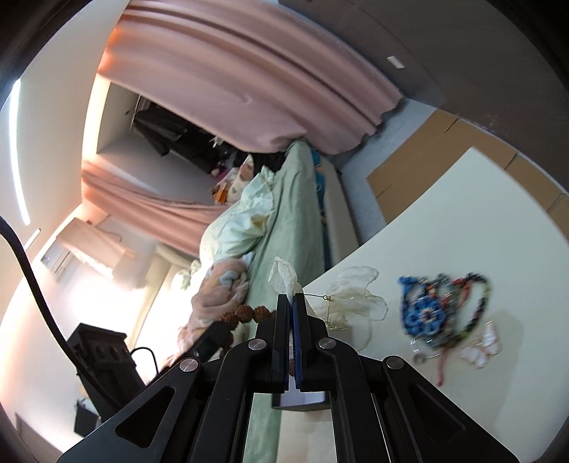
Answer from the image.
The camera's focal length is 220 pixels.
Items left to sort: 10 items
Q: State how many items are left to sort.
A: There are 10 items left to sort.
Q: What distance separates the table @ (462, 221) from the camera (millimetres)?
A: approx. 193 mm
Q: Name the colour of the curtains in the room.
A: The curtains are a dusty pink.
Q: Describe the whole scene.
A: A gripper with dark parts reaches over a pale tabletop holding a small pile of beaded jewellery and a sheer, whitish item. Behind it is a bedroom-like area with a bed, heaped fabrics and curtains. The view is tilted and distorted by a wide-angle lens.
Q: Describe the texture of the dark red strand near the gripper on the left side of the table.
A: Bumpy and beaded
Q: Which is the closer of the two, the point at (401, 115) or the point at (228, 248)?
A: the point at (228, 248)
